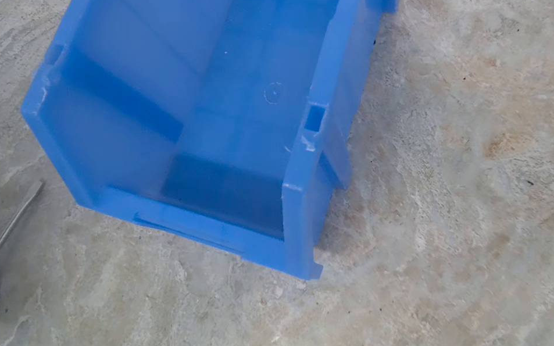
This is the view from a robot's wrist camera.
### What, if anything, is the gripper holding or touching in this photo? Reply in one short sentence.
No gripper can be seen holding or touching anything.

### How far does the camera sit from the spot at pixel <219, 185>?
30.5 centimeters

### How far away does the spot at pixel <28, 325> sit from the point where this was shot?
33.1 centimeters

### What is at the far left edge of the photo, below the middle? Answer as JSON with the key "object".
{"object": "thin grey rod-like item"}

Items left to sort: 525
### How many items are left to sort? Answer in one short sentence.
There are 525 items left to sort.

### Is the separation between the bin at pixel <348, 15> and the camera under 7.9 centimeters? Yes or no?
No

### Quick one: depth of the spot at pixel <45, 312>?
32.9 centimeters

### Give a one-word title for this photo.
Bin

